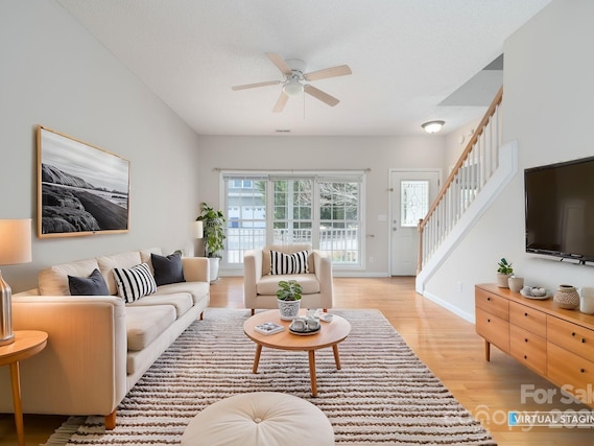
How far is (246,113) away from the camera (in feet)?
16.0

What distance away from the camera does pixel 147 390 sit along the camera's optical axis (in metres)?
2.17

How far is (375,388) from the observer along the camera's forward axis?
2194 millimetres

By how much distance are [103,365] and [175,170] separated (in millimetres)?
3707

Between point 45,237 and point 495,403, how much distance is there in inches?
132

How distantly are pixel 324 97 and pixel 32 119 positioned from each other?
252cm

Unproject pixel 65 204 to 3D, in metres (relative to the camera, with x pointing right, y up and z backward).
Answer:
(-1.89, 0.15, -2.55)

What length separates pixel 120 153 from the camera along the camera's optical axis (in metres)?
3.36

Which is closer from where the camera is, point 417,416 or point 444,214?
point 417,416

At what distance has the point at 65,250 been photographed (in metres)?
2.57

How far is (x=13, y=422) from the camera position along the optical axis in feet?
6.04

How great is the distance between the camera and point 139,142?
376cm

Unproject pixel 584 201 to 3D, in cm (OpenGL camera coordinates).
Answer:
(187, 14, -207)

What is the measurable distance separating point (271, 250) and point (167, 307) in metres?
1.84

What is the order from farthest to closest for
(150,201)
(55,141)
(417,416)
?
(150,201)
(55,141)
(417,416)

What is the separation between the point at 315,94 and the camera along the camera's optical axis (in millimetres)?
3334

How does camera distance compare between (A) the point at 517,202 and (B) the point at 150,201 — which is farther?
(B) the point at 150,201

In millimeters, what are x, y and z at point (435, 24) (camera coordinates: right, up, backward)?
(1189, 1701, -2714)

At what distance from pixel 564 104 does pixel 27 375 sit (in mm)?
3934

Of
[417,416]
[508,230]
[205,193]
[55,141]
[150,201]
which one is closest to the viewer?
[417,416]

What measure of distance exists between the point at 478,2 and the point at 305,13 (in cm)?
134

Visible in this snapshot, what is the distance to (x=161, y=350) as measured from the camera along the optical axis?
2411 millimetres

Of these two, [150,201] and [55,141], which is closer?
[55,141]
